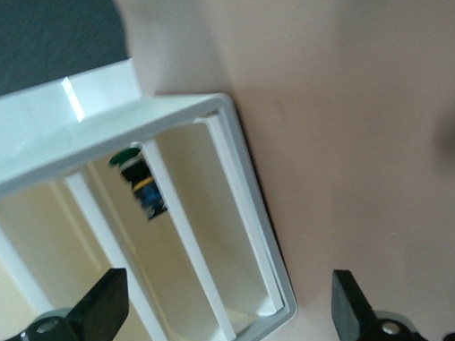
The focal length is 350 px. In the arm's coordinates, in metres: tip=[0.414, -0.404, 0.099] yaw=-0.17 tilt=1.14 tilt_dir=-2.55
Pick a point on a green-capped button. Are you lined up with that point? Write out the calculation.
Green-capped button: pixel (137, 179)
Spot straight below the gripper: (386, 193)
Error right in the image ≈ -0.200 m
Error up in the image ≈ -0.103 m (measured parallel to the ground, though from here the point appears above the landing spot)
Image right, in the arm's axes = (cos(yaw), sin(yaw)) = (cos(-0.17), sin(-0.17)) = (0.986, -0.169)
Image up, in the arm's axes = (-sin(yaw), cos(yaw)) = (0.169, 0.986)
Move = error right * image right + error up * image up = -0.200 * (0.986, -0.169) + (-0.103) * (0.169, 0.986) = (-0.215, -0.068) m
Target = tip + move = (0.414, -0.404) + (-0.215, -0.068) = (0.199, -0.472) m
Length of the move = sqrt((-0.215)^2 + (-0.068)^2) = 0.225 m
Lined up (within 0.02 m)? 0.225 >= 0.02, so no
